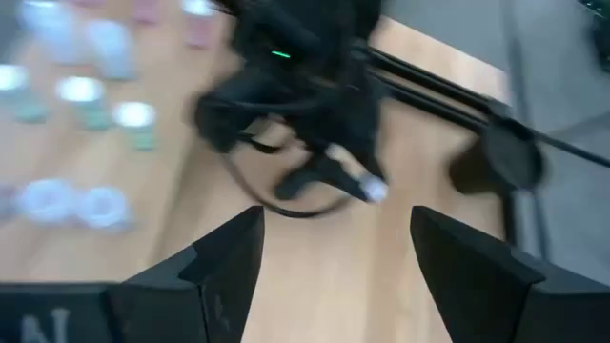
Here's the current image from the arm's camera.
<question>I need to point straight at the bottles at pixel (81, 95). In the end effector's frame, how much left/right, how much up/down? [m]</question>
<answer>Move 0.220 m to the left and 0.023 m up.</answer>
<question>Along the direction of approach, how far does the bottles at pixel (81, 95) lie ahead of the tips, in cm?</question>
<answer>Around 18.8 cm forward.</answer>
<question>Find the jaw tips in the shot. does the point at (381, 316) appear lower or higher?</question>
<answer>The point at (381, 316) is lower in the shot.</answer>
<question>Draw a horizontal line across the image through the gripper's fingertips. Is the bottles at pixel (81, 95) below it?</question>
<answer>No.</answer>
